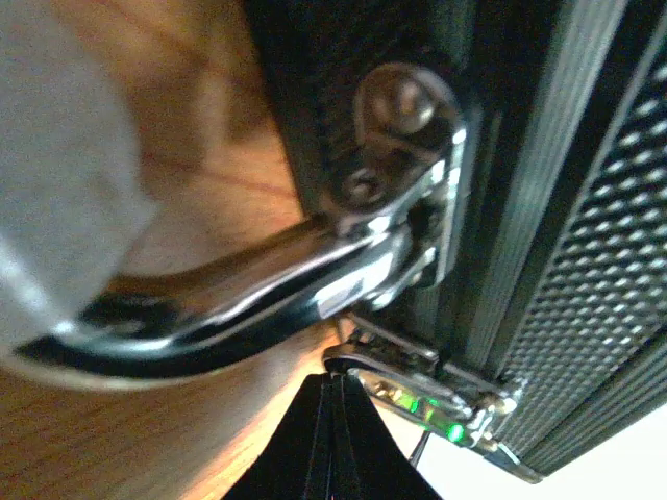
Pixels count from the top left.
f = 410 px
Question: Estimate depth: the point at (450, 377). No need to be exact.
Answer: 0.09 metres

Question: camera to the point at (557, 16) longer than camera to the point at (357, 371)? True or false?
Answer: False

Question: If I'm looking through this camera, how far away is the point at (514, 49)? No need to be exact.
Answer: 0.04 metres

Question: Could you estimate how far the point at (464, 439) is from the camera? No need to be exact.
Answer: 0.09 metres

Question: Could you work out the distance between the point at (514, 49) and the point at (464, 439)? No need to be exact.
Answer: 0.08 metres

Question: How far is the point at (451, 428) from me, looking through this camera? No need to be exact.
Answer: 0.09 metres

